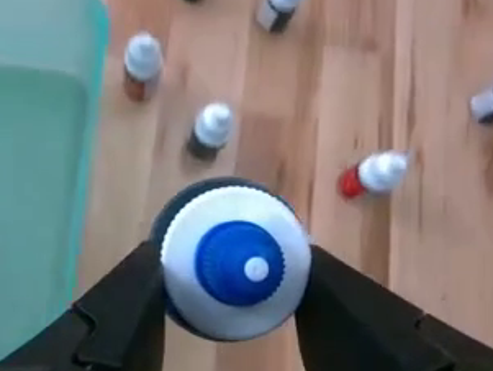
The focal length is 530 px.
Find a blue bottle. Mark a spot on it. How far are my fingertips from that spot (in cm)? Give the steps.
Where the fingertips would meet: at (243, 274), depth ≈ 11.0 cm
Blue bottle: at (230, 261), depth ≈ 8.6 cm
Forward = object depth - fingertip depth = 8.6 - 11.0 = -2.4 cm
Right of the fingertips ≈ -0.4 cm
Down from the fingertips ≈ -0.6 cm
Distance = √(forward² + right² + down²) = √((-2.4)² + (-0.4)² + (-0.6)²) = 2.5 cm
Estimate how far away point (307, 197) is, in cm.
28.5
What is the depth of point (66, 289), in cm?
24.7
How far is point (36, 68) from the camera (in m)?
0.28
